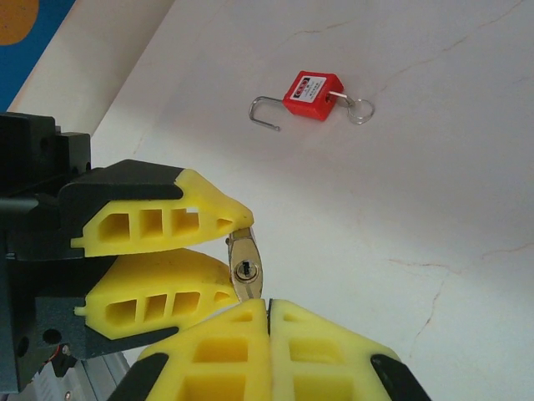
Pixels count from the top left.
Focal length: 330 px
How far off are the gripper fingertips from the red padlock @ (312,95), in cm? 24.5 centimeters
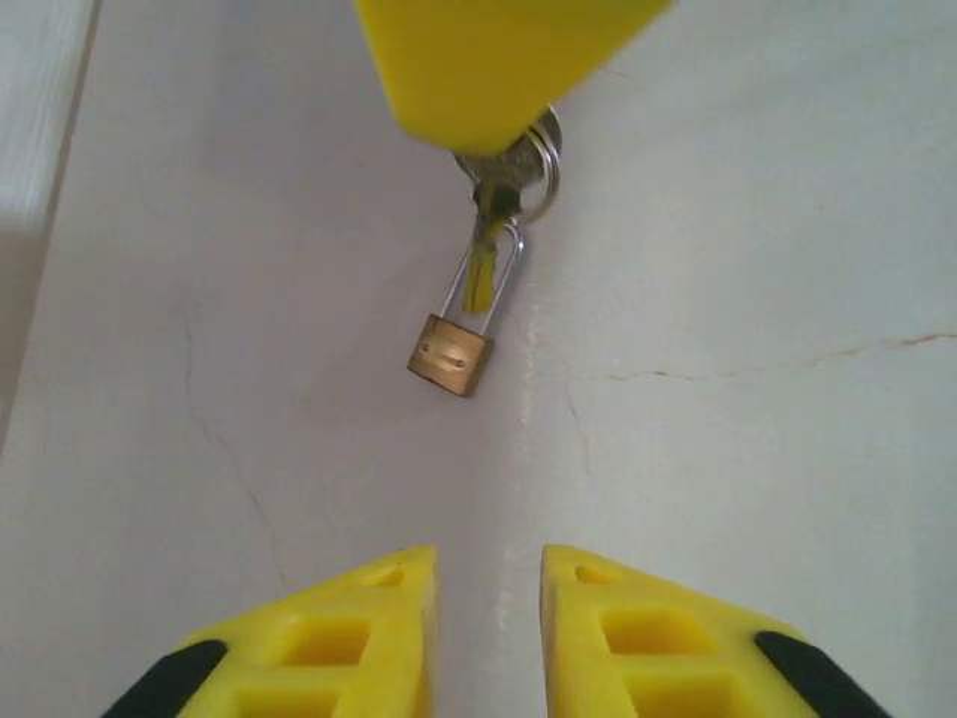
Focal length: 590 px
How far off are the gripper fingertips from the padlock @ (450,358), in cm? 15.1 centimeters
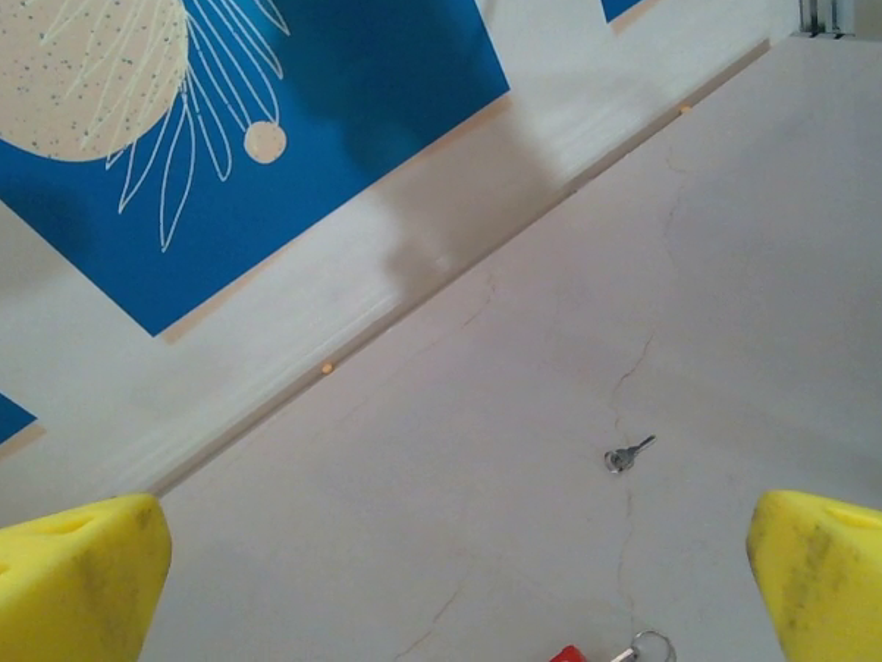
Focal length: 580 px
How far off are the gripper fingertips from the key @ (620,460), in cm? 32.0 centimeters
